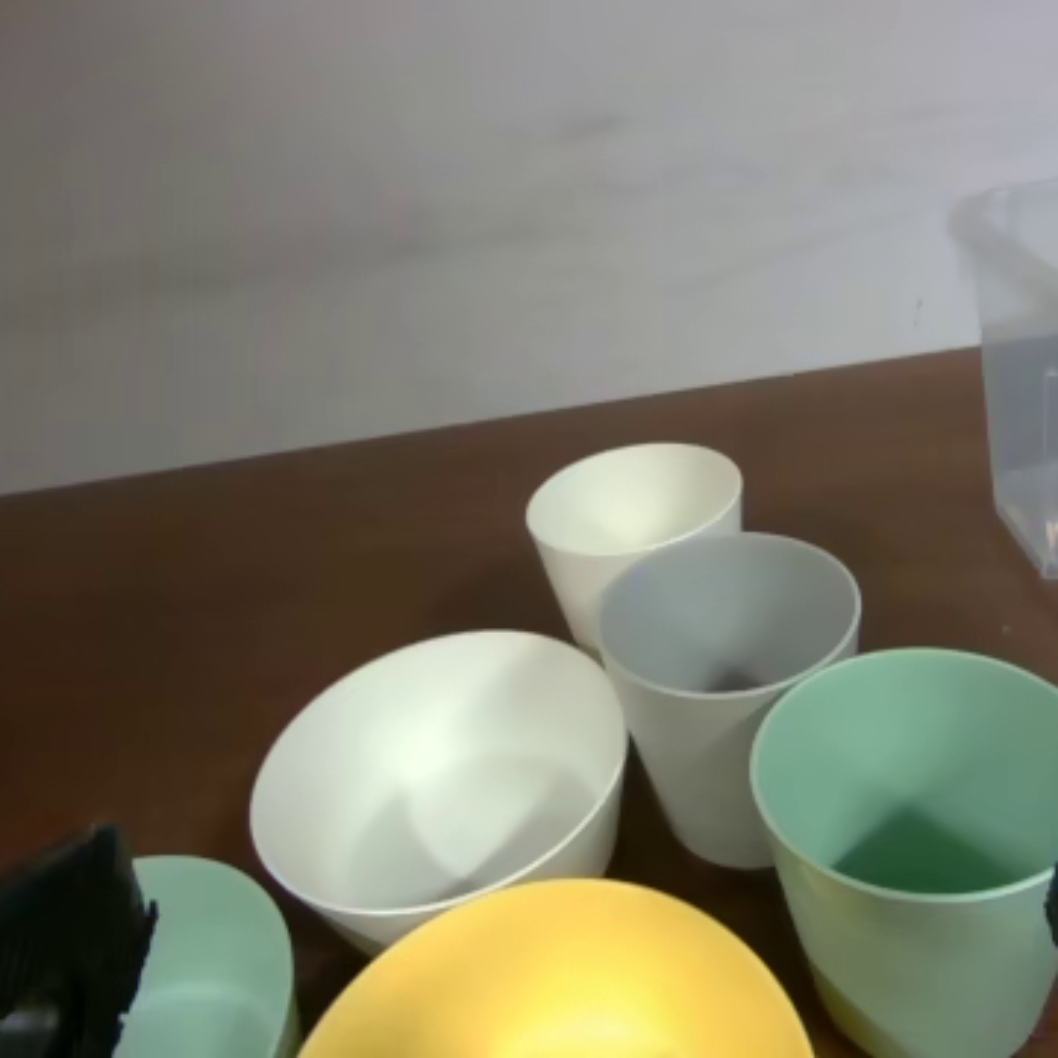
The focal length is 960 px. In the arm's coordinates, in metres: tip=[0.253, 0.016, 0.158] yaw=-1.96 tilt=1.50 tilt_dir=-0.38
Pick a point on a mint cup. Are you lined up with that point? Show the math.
Mint cup: pixel (930, 768)
Spot straight below the gripper: below the picture
Error right in the picture ≈ 0.066 m
Error up in the picture ≈ 0.123 m
Picture right, in the arm's axes = (cos(yaw), sin(yaw)) = (cos(-1.96), sin(-1.96)) = (-0.379, -0.925)
Picture up, in the arm's axes = (-sin(yaw), cos(yaw)) = (0.925, -0.379)
Move = error right × picture right + error up × picture up = 0.066 × (-0.379, -0.925) + 0.123 × (0.925, -0.379) = (0.089, -0.108) m
New position = tip + move = (0.253, 0.016) + (0.089, -0.108) = (0.342, -0.092) m
Length of the move = √(0.089² + (-0.108)²) = 0.140 m
Lined up (within 0.02 m)? 0.140 ≥ 0.02, so no
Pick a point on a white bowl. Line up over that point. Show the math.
White bowl: pixel (445, 765)
Spot straight below the gripper: below the picture
Error right in the picture ≈ -0.091 m
Error up in the picture ≈ 0.198 m
Picture right, in the arm's axes = (cos(yaw), sin(yaw)) = (cos(-1.96), sin(-1.96)) = (-0.379, -0.925)
Picture up, in the arm's axes = (-sin(yaw), cos(yaw)) = (0.925, -0.379)
Move = error right × picture right + error up × picture up = -0.091 × (-0.379, -0.925) + 0.198 × (0.925, -0.379) = (0.218, 0.009) m
New position = tip + move = (0.253, 0.016) + (0.218, 0.009) = (0.471, 0.025) m
Length of the move = √(0.218² + 0.009²) = 0.218 m
Lined up to begin with (within 0.02 m)? 0.218 ≥ 0.02, so no
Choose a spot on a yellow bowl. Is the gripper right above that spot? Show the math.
Yellow bowl: pixel (577, 968)
Spot straight below the gripper: below the picture
Error right in the picture ≈ -0.032 m
Error up in the picture ≈ 0.088 m
Picture right, in the arm's axes = (cos(yaw), sin(yaw)) = (cos(-1.96), sin(-1.96)) = (-0.379, -0.925)
Picture up, in the arm's axes = (-sin(yaw), cos(yaw)) = (0.925, -0.379)
Move = error right × picture right + error up × picture up = -0.032 × (-0.379, -0.925) + 0.088 × (0.925, -0.379) = (0.094, -0.004) m
New position = tip + move = (0.253, 0.016) + (0.094, -0.004) = (0.347, 0.012) m
Length of the move = √(0.094² + (-0.004)²) = 0.094 m
Lined up (within 0.02 m)? 0.094 ≥ 0.02, so no
